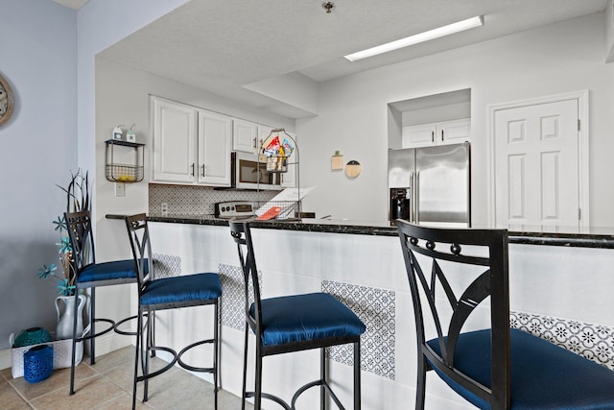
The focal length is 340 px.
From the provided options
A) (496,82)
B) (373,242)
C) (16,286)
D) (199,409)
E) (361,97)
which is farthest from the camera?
(361,97)

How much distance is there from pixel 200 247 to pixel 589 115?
3432mm

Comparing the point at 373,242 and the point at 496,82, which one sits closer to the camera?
the point at 373,242

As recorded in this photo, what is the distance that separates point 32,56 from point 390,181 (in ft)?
11.6

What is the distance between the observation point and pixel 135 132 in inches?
114

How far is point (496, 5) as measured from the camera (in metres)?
2.13

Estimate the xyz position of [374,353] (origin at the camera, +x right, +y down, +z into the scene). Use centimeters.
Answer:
(31, 68, 154)

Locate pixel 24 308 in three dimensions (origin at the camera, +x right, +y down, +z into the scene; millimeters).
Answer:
(-2163, 793, 2586)

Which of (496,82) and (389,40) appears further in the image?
(496,82)

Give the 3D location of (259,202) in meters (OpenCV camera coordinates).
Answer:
(-0.66, -0.04, 4.69)

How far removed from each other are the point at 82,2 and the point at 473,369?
11.8ft

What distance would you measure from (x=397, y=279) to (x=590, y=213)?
101 inches

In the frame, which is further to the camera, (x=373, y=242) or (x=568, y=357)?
(x=373, y=242)

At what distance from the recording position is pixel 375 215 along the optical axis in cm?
423

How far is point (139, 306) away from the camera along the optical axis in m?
1.74

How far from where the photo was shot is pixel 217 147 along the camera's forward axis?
365 centimetres

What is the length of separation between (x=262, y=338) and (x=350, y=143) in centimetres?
353

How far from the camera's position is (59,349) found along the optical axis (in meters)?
2.44

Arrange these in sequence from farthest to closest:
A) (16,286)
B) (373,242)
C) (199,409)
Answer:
(16,286) > (199,409) > (373,242)

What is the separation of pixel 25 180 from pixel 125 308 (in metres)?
1.25

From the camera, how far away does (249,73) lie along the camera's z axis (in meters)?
3.13

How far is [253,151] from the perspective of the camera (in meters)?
4.11

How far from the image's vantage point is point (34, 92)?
2617mm
